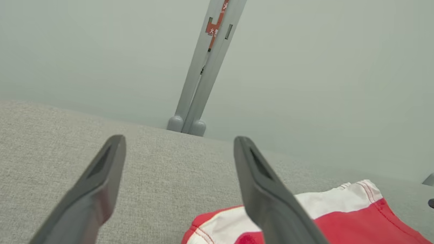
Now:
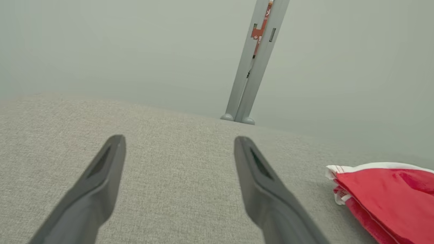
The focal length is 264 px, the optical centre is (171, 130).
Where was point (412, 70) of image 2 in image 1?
[362, 79]
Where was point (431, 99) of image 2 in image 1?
[376, 108]
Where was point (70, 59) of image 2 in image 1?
out of view
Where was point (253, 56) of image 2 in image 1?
[208, 51]
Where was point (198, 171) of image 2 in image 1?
[125, 218]
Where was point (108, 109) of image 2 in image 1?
[14, 117]
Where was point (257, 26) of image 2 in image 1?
[212, 20]
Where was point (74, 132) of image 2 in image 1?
out of view
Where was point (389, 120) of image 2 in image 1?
[336, 127]
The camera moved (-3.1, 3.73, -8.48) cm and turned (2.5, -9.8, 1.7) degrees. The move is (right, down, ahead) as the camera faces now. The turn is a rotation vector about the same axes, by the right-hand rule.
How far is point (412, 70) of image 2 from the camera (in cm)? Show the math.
In image 1: (362, 79)
Lens distortion: too large to triangulate
Depth ≈ 70.0 cm
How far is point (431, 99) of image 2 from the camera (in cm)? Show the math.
In image 1: (376, 108)
Lens distortion: too large to triangulate
Depth ≈ 73.4 cm
